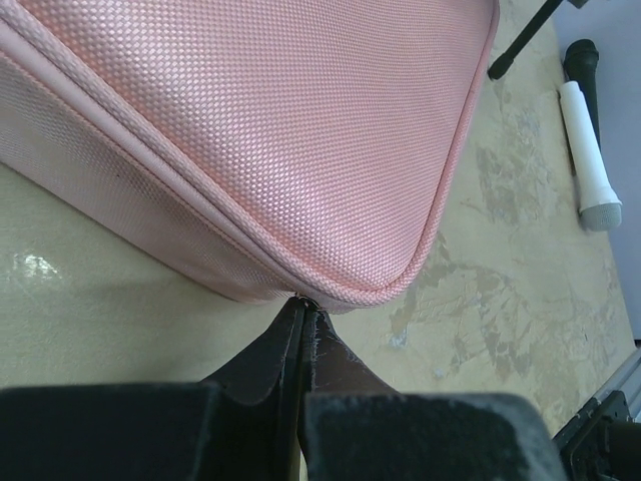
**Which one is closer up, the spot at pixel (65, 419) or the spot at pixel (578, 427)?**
the spot at pixel (65, 419)

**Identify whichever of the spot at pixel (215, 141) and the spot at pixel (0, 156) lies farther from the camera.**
the spot at pixel (0, 156)

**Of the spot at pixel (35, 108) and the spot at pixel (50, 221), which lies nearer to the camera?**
the spot at pixel (35, 108)

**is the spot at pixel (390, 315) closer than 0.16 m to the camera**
no

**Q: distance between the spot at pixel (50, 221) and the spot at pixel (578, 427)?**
0.496 m

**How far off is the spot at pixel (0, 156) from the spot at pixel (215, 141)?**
0.092 m

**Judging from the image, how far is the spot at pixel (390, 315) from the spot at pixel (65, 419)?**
0.242 m

